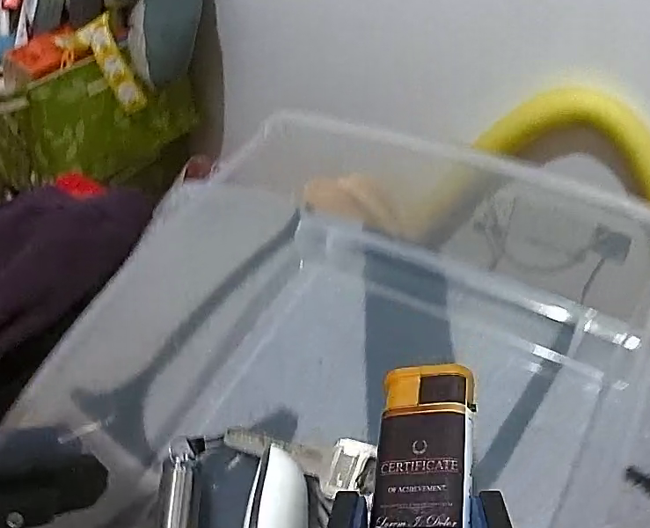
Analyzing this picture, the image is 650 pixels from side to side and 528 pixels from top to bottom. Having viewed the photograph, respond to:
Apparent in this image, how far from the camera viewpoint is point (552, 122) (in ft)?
2.849

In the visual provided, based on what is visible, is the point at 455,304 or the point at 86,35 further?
the point at 86,35

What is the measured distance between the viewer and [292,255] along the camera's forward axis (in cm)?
26.6

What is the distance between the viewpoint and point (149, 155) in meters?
1.338

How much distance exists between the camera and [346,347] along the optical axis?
8.85 inches

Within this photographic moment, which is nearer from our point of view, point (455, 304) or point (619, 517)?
point (619, 517)

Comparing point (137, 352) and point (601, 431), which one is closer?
point (601, 431)

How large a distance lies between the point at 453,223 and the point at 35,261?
37.0cm

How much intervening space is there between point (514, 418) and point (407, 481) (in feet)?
0.304

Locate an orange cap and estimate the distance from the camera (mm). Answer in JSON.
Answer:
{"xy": [405, 388], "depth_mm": 135}

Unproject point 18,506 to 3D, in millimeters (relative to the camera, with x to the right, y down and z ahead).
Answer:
(-87, 60, 122)

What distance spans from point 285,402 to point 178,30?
112.2cm

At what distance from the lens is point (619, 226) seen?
6.25 inches

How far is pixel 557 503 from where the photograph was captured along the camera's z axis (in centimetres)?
16.3

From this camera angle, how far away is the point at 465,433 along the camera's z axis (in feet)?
0.394

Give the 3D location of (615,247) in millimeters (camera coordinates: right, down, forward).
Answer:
(96, -9, 165)

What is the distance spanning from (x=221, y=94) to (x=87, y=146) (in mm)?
391

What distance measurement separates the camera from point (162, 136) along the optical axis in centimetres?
133.2
